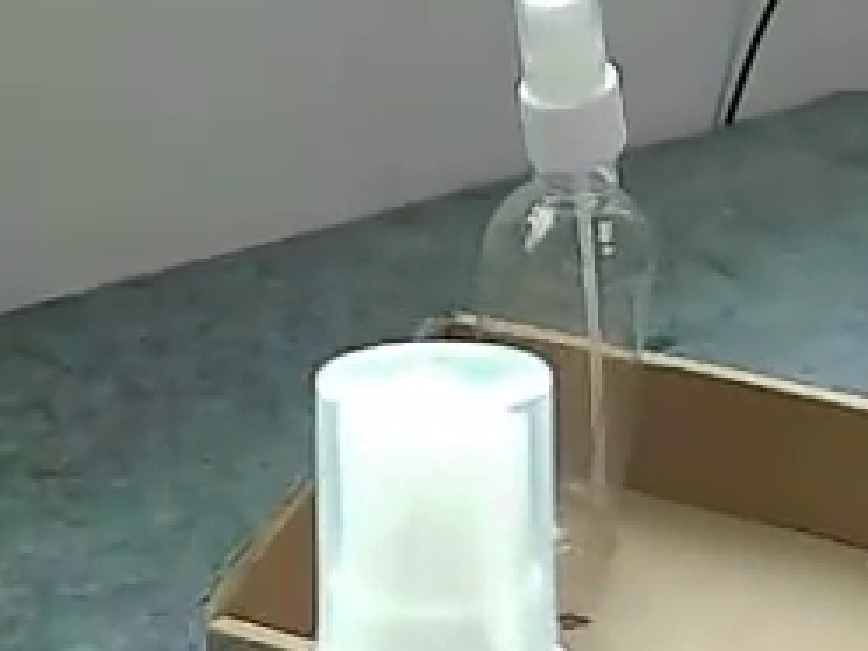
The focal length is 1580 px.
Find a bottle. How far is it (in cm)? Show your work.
Location: (568, 257)
Endpoints: (476, 280), (646, 301)
Span in pixels = √((646 − 476)² + (301 − 280)²) = 171 px
Real span ≈ 4.2 cm
Depth = focal length × real span ÷ span in pixels = 1580 × 4.2 ÷ 171 = 38.8 cm
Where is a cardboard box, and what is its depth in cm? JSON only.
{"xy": [810, 607], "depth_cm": 40.4}
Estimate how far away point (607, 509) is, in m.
0.43
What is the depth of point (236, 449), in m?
0.46
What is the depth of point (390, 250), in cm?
57.5
